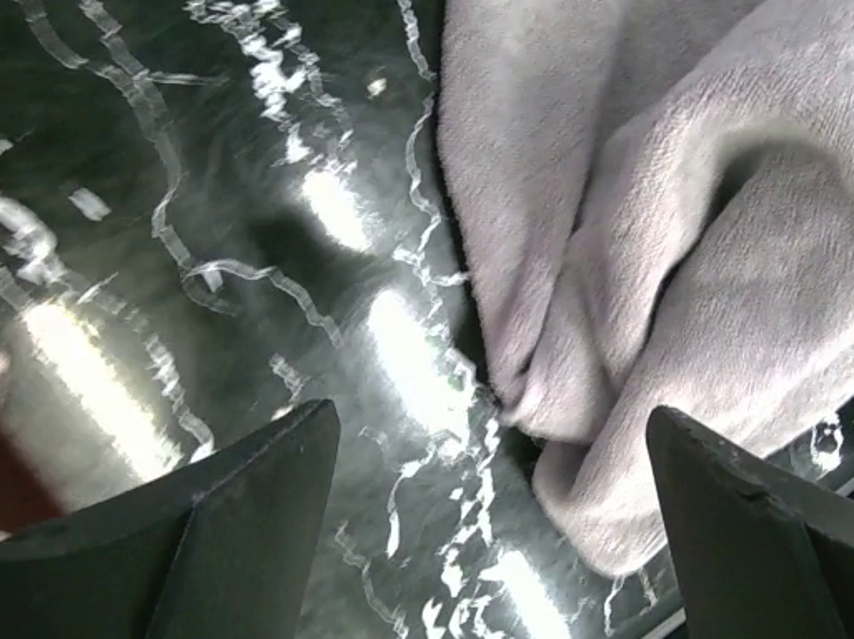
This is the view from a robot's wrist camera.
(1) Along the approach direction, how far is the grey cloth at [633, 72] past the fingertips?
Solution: 0.177 m
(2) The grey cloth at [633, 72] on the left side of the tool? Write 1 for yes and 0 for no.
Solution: 0
